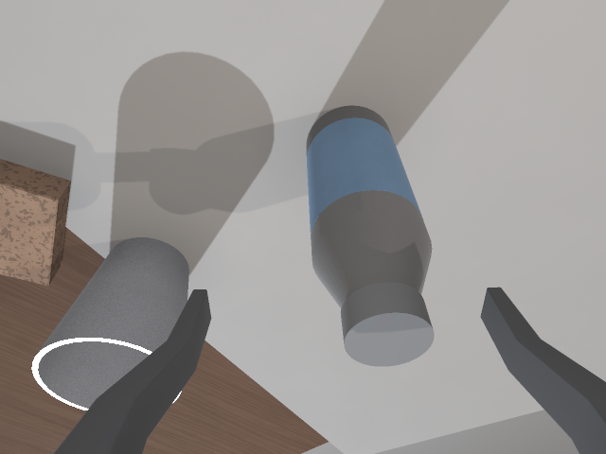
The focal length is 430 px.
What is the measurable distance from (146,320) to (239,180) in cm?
9.5

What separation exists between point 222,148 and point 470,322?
24.2 centimetres

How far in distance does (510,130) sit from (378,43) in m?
0.093

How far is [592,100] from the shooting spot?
0.764 ft

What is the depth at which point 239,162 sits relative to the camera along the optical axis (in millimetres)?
253

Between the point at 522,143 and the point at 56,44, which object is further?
the point at 522,143

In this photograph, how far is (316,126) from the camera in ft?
0.762

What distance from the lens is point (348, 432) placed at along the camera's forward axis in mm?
472

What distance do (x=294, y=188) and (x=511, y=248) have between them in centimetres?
15.9

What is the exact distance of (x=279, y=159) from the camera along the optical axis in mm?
252

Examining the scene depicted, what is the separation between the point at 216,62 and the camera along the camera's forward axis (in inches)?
8.50

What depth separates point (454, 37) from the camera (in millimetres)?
210

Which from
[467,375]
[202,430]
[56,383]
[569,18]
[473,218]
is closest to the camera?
[569,18]

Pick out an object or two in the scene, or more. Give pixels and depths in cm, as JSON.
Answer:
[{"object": "bottle", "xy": [368, 236], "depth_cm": 15.6}, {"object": "cup", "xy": [115, 313], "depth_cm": 22.8}]

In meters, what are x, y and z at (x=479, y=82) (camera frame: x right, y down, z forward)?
(0.092, -0.075, 0.225)

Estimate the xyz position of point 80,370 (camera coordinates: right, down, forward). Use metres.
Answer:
(-0.135, 0.087, 0.262)

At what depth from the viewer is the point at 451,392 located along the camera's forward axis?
1.385ft

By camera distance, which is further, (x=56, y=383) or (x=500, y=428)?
(x=500, y=428)
